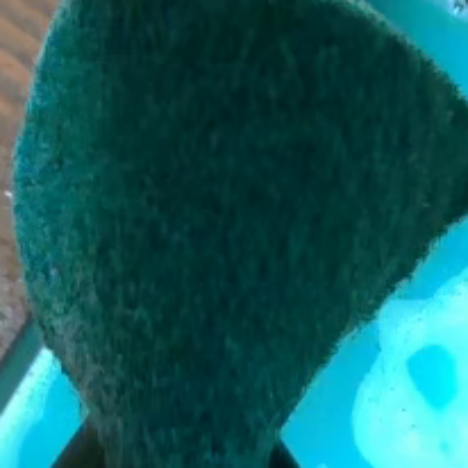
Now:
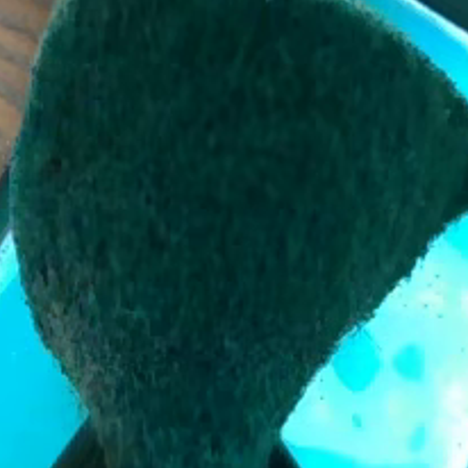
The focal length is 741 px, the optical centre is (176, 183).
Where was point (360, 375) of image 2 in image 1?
[441, 402]
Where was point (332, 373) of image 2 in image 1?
[417, 399]
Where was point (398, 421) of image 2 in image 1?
out of view
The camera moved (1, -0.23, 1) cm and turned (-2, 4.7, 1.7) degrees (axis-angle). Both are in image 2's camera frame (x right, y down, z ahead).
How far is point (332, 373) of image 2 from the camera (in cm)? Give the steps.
Match in image 1: (417, 399)
Lens distortion: small
Corrected for the turn = (417, 399) rotated by (2, -4.7, -1.7) degrees = (355, 361)
Disparity in x = 355 - 332 = 23 px
Pixels from centre = 355 - 176 = 179 px
Depth = (focal length · move right - pixels from centre · move ahead) / disparity = (741 · 1 - 179 · 1) / 23 = (741 - 179) / 23 = 562 / 23 = 24.4 cm
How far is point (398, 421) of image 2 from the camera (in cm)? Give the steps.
Match in image 1: out of view, so can't triangulate
Depth ≈ 24.7 cm
